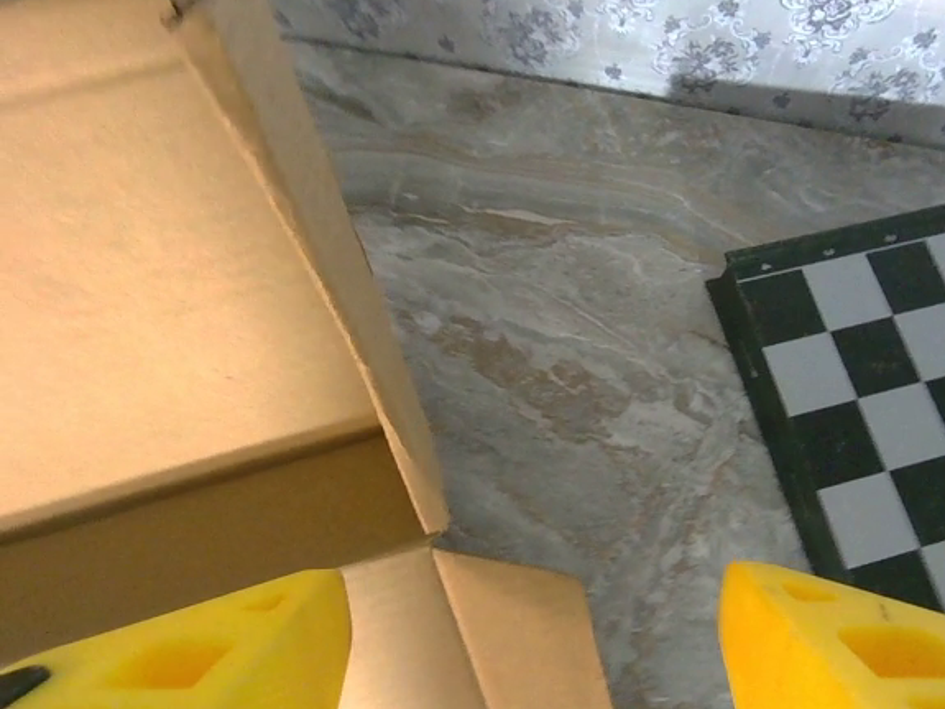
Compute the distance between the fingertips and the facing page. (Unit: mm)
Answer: Not found.
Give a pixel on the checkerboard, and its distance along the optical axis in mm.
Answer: (904,403), 341 mm
